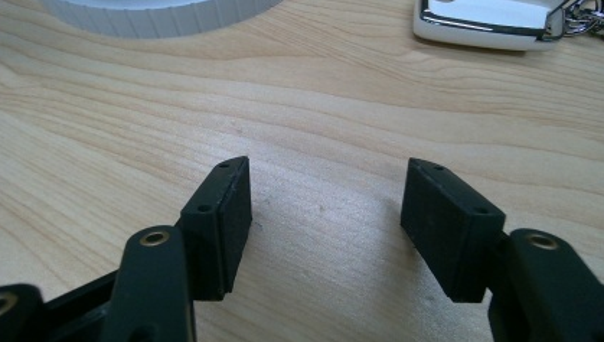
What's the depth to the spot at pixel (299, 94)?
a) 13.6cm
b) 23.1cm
a
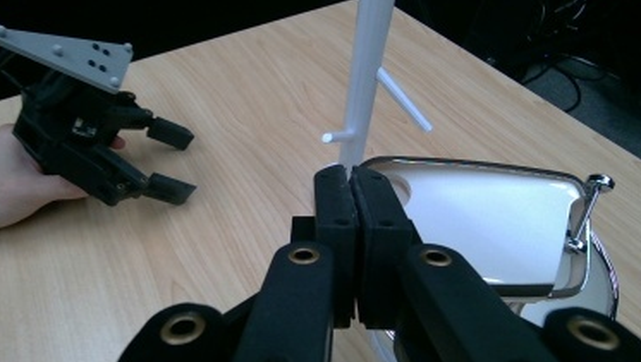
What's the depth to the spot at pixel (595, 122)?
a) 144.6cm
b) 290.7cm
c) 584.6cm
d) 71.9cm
a
